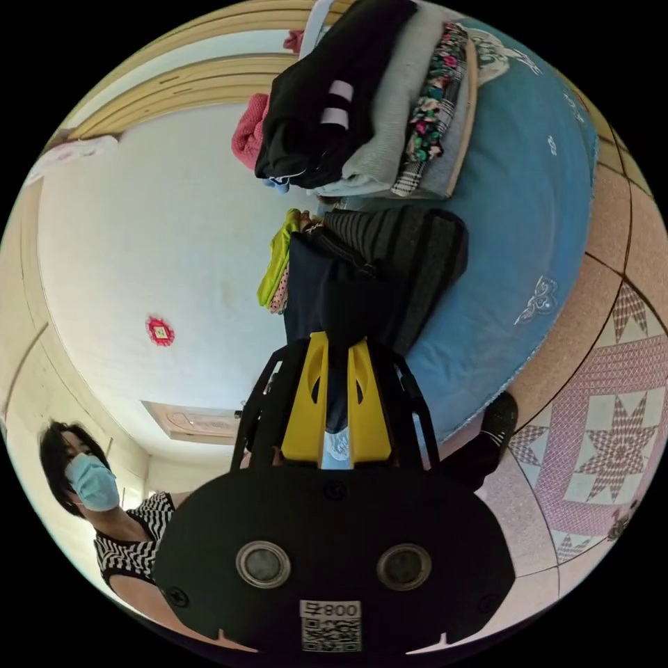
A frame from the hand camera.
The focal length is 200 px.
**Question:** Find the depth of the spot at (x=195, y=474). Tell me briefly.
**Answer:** Somewhere near 2363 mm.

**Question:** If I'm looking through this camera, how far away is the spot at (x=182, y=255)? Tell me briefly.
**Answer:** Its depth is about 857 mm.

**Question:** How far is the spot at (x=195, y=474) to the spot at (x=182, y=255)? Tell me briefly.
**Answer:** The distance is about 3540 mm.

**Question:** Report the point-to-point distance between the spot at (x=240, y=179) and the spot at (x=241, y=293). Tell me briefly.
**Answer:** My estimate is 657 mm.

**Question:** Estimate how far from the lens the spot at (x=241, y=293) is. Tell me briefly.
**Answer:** The spot at (x=241, y=293) sits about 1103 mm away.

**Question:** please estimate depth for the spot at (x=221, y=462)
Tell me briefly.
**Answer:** About 2637 mm from the camera.

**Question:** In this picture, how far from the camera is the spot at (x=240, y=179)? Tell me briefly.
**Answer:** Estimated at 722 mm.

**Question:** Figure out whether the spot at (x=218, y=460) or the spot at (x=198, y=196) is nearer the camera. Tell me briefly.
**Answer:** Should be the spot at (x=198, y=196).

